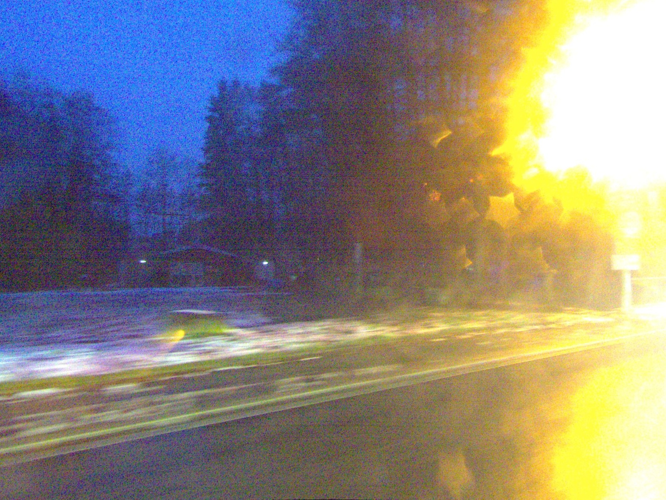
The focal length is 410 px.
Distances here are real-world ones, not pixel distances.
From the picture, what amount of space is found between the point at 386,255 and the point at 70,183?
30.4m

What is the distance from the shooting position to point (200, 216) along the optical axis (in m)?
42.2

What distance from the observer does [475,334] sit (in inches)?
315

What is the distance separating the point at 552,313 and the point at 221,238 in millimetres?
40223

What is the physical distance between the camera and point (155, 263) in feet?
117

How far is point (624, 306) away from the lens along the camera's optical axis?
40.2ft

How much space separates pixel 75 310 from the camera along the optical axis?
12314 millimetres

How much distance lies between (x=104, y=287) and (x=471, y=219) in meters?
25.3

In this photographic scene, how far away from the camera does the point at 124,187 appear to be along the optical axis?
158 ft

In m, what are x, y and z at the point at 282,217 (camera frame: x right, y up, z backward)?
(-3.82, 2.36, -30.76)

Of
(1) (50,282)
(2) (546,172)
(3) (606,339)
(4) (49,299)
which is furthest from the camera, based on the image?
(1) (50,282)

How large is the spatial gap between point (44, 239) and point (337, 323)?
3840cm

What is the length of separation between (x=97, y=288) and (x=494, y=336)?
25.4 m

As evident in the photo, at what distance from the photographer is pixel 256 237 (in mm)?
46042

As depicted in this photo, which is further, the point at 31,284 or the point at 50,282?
the point at 50,282

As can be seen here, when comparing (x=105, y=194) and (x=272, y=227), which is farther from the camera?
(x=272, y=227)

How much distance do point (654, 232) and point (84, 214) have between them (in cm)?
5261

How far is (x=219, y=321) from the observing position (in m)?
7.43

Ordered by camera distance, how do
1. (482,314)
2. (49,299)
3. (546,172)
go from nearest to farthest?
(482,314)
(546,172)
(49,299)

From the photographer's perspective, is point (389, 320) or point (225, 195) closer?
point (389, 320)

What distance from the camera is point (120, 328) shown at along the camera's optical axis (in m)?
9.48

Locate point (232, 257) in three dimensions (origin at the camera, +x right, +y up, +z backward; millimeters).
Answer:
(-9887, -705, -39991)

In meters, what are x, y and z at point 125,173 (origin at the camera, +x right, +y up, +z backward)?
(-24.42, 8.66, -47.99)
